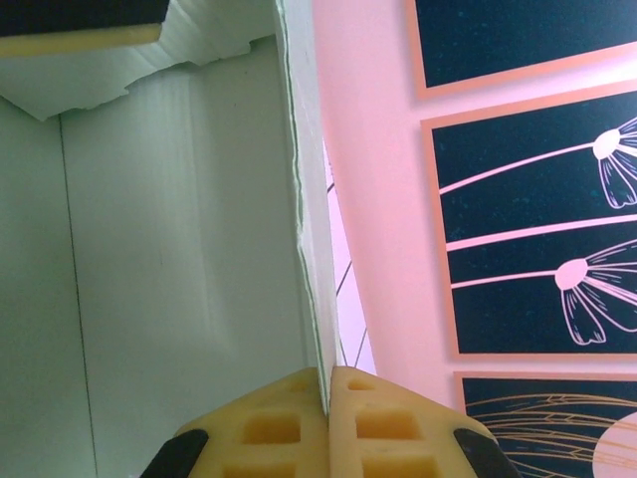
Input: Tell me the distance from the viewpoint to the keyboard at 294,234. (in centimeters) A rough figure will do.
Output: no keyboard visible
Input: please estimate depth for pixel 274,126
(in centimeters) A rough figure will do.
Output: 14
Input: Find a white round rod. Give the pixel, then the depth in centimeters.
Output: no white round rod in this image
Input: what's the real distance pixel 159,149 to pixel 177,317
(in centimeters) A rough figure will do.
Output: 6
